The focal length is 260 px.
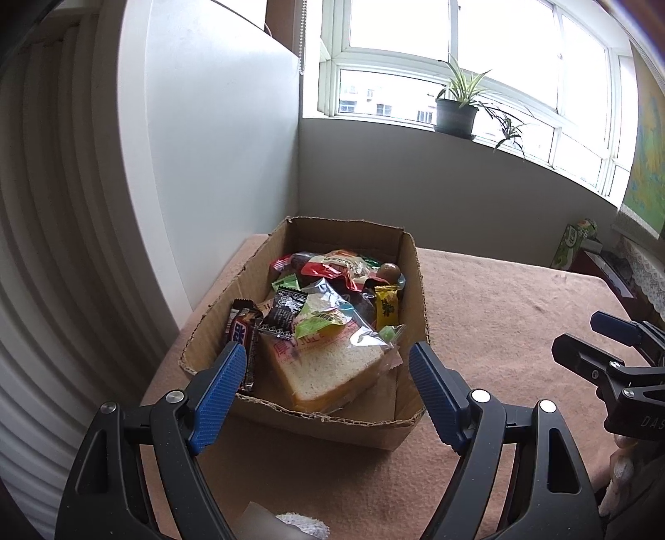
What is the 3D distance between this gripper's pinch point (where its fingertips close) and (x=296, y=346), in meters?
0.068

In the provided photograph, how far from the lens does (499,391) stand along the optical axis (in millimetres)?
192

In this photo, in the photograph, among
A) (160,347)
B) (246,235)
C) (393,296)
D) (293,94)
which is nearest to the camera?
(393,296)

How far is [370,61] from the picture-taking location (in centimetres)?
104.7

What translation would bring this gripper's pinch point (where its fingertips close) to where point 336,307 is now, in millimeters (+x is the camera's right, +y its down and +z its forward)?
(7, -9, 78)

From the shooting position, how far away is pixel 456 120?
0.620 meters

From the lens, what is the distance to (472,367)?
0.219m

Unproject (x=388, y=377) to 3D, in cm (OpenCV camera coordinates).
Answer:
(5.3, 9.0, 20.8)

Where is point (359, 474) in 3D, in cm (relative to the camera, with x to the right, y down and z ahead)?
(2.2, 14.3, 14.2)

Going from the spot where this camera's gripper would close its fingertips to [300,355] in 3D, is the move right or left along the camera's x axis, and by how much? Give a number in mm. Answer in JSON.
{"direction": "left", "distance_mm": 21}

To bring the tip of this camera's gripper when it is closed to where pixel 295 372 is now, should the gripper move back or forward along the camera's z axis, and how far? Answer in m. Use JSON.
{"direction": "forward", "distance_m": 0.046}

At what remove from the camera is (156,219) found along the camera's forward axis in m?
0.196

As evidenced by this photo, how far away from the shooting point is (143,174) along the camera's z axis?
164 mm

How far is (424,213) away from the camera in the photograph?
805 millimetres

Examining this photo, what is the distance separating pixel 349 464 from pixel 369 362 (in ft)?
0.268

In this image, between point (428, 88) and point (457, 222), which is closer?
point (457, 222)

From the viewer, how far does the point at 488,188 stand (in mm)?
716

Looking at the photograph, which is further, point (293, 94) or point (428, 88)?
point (428, 88)

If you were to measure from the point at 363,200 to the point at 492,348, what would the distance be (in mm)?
660

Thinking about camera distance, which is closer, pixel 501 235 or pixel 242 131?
pixel 242 131

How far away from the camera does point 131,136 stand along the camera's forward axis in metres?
0.137

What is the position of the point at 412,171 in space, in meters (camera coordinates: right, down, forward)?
(0.266, -0.330, 0.731)

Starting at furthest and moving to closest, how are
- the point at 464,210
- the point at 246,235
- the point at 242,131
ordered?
the point at 464,210, the point at 246,235, the point at 242,131

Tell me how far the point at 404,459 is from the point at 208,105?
41.7cm

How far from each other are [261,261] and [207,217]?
0.107 m

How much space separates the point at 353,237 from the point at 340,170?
19.81 inches

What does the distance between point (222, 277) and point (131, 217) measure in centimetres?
17.8
